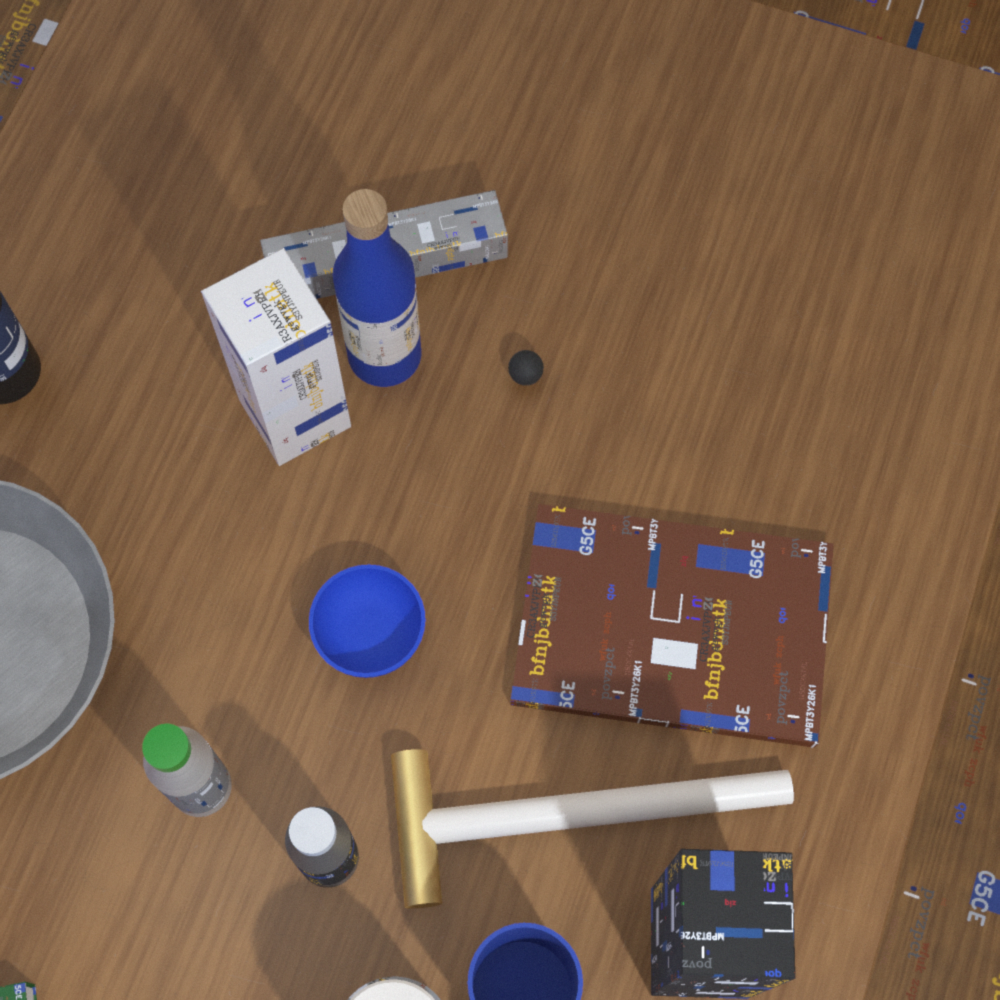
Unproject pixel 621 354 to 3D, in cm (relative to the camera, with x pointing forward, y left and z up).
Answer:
(135.0, -9.9, 11.8)

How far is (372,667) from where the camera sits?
1.249 metres

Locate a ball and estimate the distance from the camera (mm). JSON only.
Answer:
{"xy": [526, 367], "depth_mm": 1316}

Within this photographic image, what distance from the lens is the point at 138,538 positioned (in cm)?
129.3

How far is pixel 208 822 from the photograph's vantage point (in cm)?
121.9

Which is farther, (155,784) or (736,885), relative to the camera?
(155,784)

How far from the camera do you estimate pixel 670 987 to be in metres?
1.095

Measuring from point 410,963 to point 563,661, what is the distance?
24.4 centimetres

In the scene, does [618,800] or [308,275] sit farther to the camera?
[308,275]

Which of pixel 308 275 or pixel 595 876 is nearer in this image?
pixel 595 876

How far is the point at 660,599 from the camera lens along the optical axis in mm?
1262

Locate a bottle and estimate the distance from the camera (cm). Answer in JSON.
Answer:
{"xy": [376, 295], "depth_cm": 119.9}

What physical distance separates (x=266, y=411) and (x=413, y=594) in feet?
0.575

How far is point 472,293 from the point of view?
4.489 feet

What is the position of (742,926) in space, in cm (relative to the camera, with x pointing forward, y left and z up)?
(100.1, -14.6, -25.7)

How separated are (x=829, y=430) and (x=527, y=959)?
18.74 inches

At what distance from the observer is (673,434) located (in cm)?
132.7

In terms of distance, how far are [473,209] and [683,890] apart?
598 millimetres

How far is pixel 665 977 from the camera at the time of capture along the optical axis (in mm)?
1083
